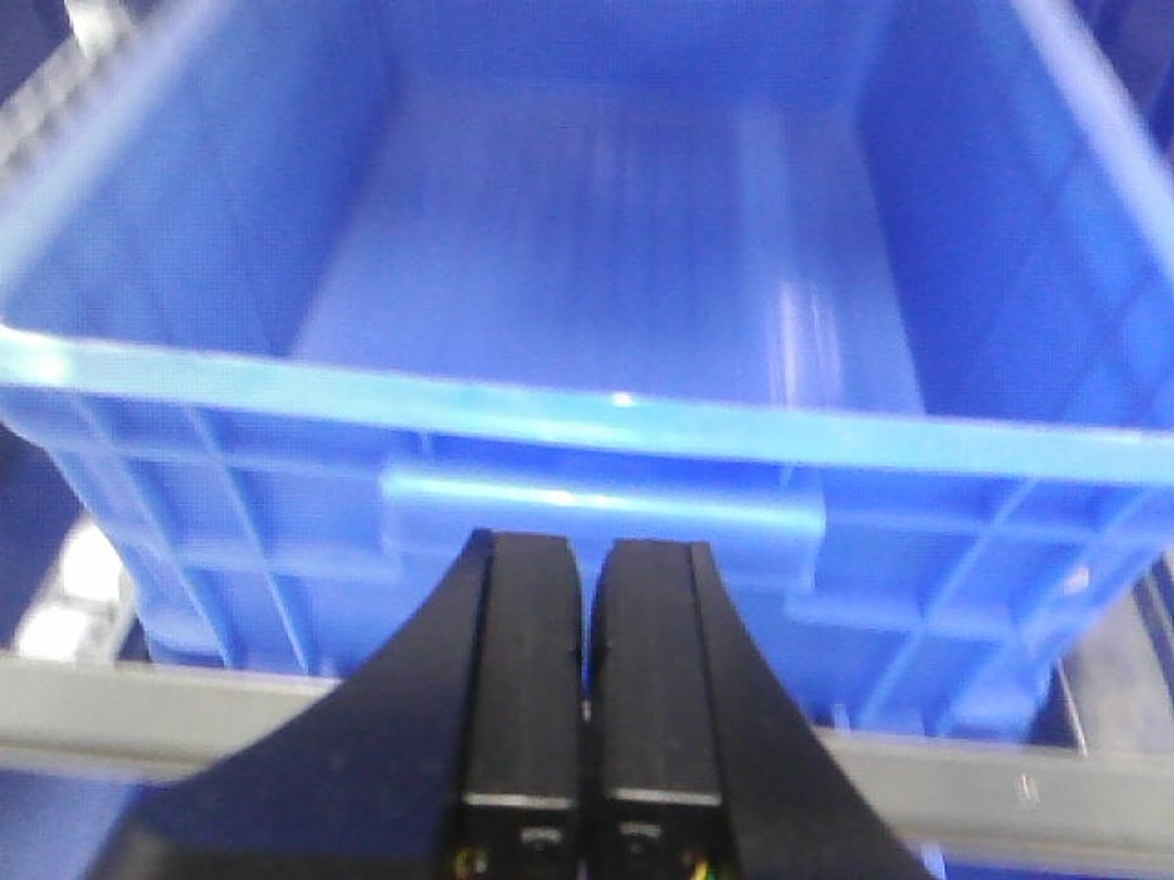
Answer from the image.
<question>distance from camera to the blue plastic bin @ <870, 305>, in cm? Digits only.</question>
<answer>48.4</answer>
